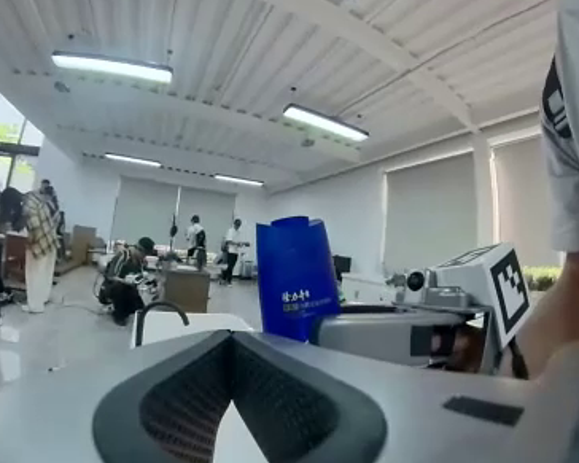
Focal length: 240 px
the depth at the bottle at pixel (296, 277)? 0.5 feet.
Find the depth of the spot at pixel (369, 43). 5.3 feet.
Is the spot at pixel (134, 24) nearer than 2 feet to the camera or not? No.
